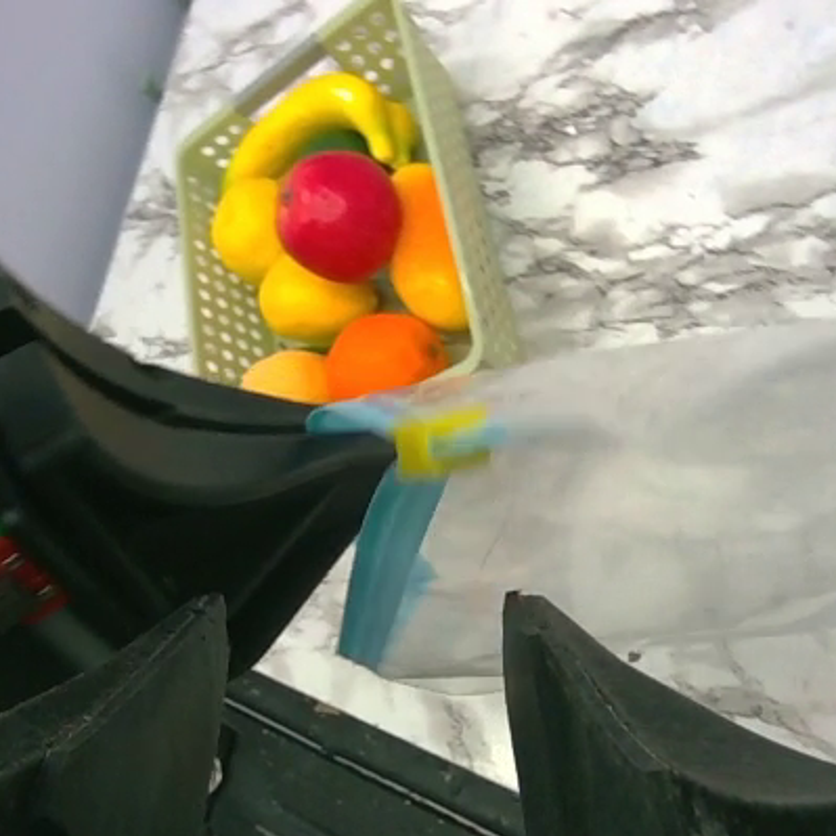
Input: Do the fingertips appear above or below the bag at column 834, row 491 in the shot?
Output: below
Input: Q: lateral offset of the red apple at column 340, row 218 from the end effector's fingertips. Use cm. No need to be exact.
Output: 3 cm to the left
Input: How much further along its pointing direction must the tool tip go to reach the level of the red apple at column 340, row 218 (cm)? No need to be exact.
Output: approx. 35 cm
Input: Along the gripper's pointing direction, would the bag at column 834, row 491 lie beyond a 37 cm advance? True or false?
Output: false
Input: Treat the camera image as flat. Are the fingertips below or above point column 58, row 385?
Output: below
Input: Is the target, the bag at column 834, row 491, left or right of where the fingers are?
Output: right
